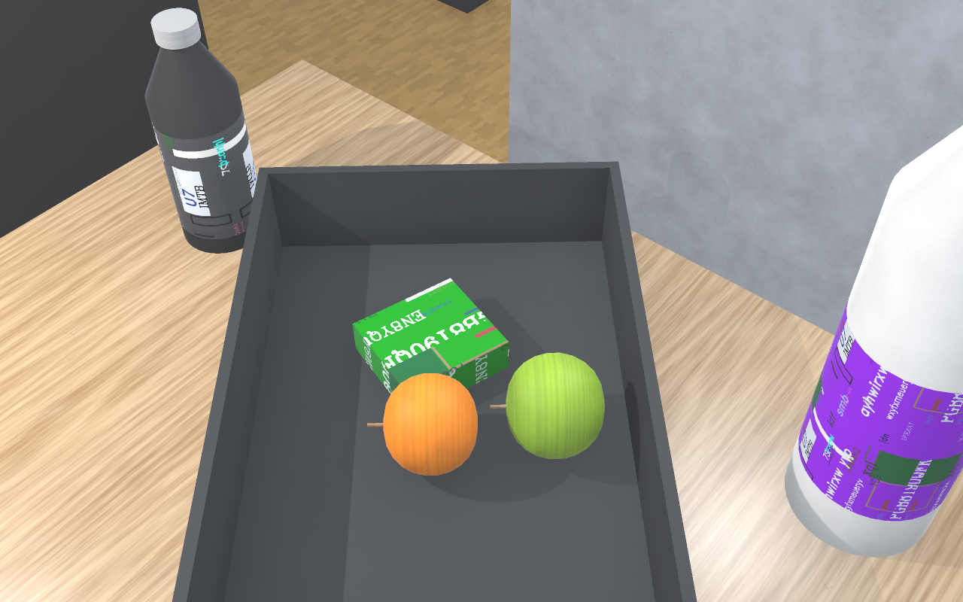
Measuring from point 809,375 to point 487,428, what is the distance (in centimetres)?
22.5

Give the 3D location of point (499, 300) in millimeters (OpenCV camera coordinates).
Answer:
(13, 0, 753)

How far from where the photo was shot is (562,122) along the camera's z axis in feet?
4.211

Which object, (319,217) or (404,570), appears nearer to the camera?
(404,570)

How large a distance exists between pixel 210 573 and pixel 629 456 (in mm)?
265

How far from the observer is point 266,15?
2264mm

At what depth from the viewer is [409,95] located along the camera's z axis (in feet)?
6.746

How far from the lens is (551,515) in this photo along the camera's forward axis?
0.628 meters

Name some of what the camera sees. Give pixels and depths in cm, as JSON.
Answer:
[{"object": "bottle", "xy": [200, 135], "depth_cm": 71.3}]

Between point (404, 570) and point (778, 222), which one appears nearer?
point (404, 570)

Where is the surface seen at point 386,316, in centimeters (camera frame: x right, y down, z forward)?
(-6.5, 1.1, 70.5)

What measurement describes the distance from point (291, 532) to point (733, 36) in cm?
69.6

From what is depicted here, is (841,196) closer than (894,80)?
No

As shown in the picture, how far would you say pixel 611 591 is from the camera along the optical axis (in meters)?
0.593

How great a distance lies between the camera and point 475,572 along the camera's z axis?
60.2cm

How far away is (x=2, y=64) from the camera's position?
92.5 cm

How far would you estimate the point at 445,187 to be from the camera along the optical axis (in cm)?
75.4

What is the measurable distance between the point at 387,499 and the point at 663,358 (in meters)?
0.218
